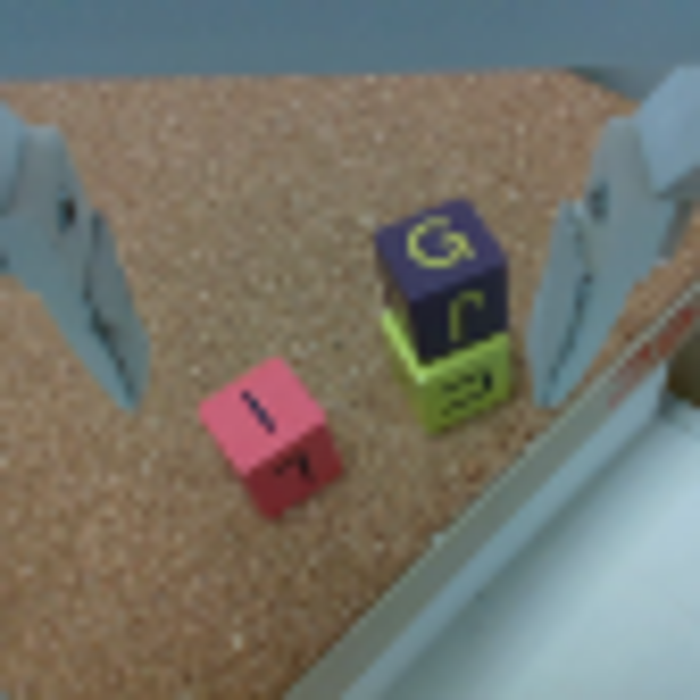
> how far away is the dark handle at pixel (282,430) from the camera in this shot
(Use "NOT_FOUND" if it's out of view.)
NOT_FOUND
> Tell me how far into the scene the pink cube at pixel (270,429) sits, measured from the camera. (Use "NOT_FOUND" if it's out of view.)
About 309 mm
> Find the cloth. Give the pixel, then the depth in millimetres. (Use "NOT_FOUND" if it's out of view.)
NOT_FOUND
